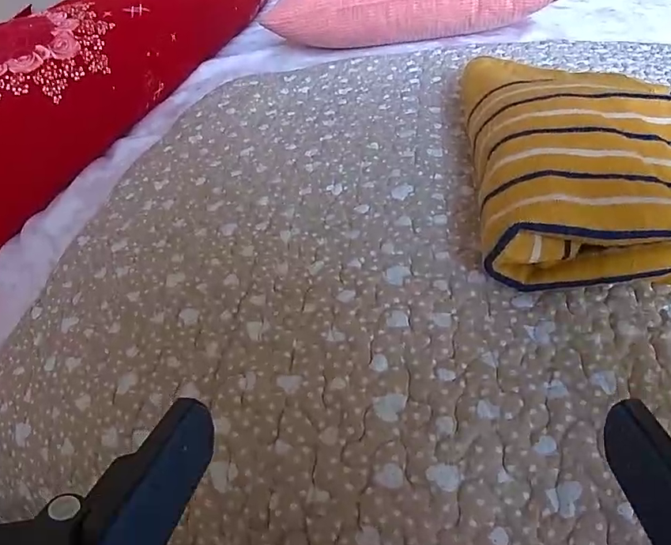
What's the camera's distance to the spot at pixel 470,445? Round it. ~22 cm
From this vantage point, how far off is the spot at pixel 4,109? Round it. ~44 cm
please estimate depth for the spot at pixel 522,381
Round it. ~23 cm
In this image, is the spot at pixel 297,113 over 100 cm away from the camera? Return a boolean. false
